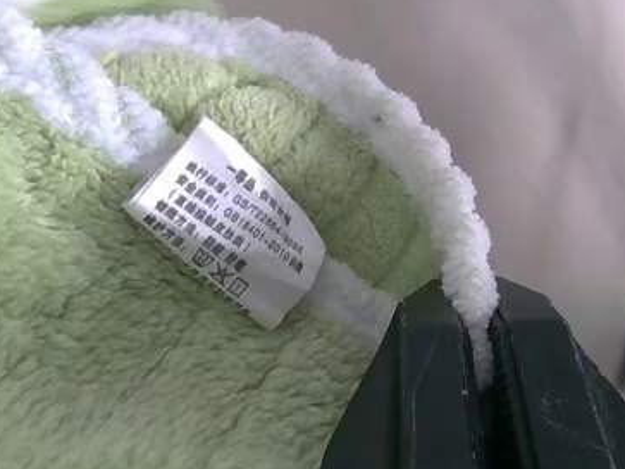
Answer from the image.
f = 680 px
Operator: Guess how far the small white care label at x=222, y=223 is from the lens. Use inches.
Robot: 4.0in.
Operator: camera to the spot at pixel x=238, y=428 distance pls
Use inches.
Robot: Approximately 3.5in.
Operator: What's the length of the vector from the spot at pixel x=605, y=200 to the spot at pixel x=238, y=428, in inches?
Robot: Estimated: 9.8in.
